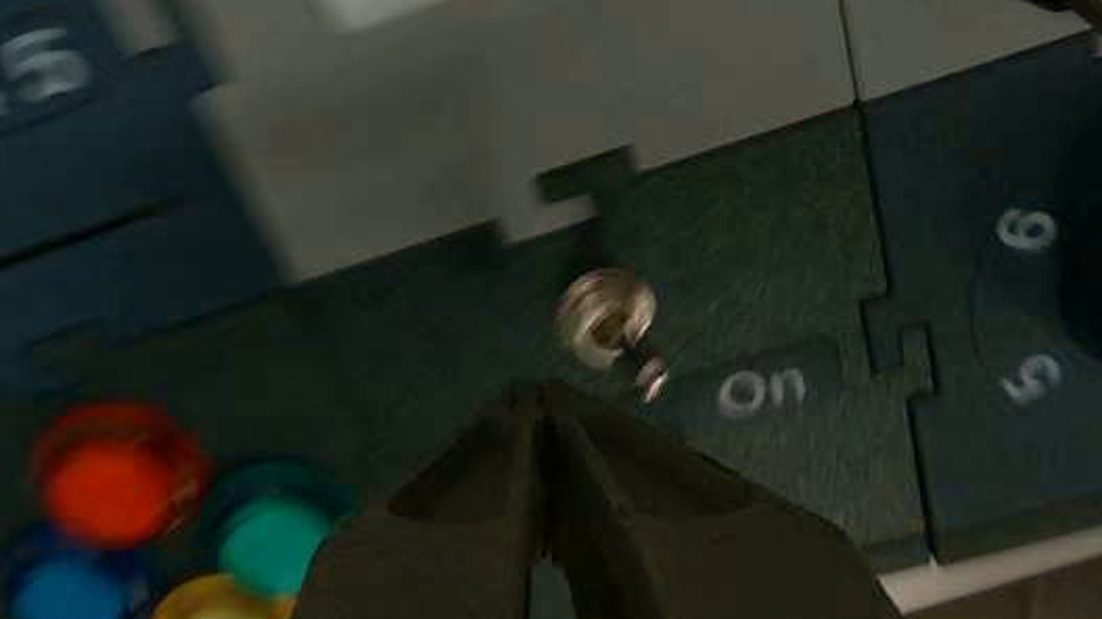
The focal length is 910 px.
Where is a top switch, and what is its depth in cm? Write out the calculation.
Location: (609, 321)
Edge pixels: (597, 368), (648, 284)
Apparent size = √((648 - 597)² + (368 - 284)²) = 98 px
Physical size ≈ 1.8 cm
Distance = focal length × physical size / apparent size = 910 × 1.8 / 98 = 16.7 cm
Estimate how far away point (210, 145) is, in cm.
14.9
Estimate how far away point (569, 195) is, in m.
0.153
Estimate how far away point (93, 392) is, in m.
0.170
